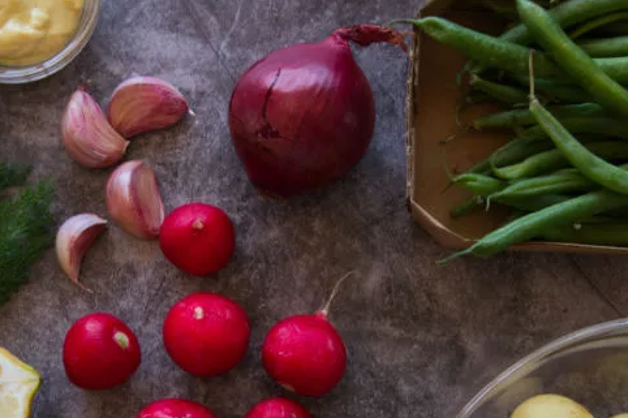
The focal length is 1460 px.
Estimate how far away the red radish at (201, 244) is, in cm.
64.3
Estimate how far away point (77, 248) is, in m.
0.660
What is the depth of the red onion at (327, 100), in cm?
62.8
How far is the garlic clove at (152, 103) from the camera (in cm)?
66.0
